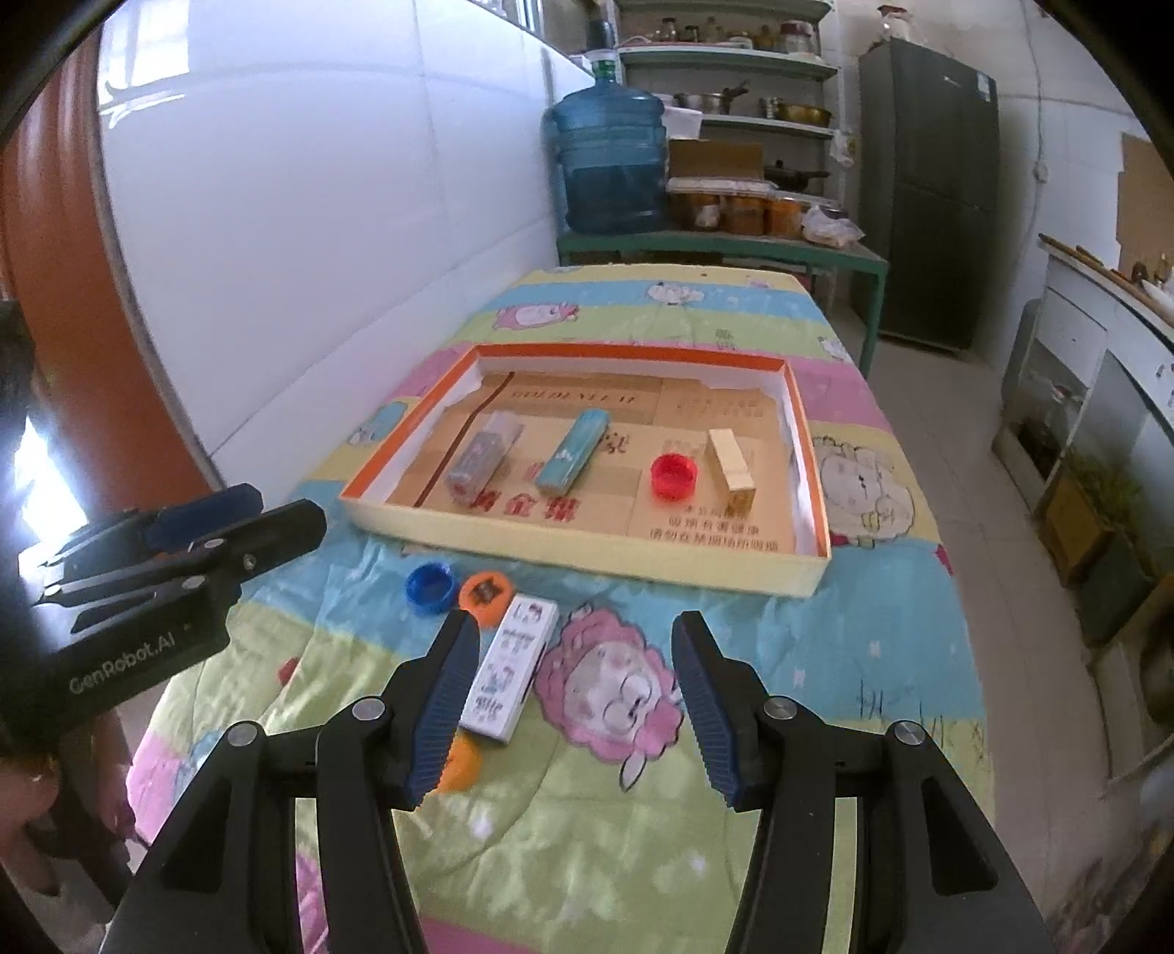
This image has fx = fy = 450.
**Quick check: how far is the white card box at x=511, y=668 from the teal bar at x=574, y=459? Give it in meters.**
0.150

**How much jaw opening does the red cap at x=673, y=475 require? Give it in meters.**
0.031

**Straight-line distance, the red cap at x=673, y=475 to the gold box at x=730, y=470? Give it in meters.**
0.040

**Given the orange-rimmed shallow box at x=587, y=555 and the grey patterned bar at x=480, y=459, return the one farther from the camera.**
grey patterned bar

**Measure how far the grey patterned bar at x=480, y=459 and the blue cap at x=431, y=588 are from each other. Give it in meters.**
0.095

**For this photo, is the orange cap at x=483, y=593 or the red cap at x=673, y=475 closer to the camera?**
orange cap

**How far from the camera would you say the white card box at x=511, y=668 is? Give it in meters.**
0.202

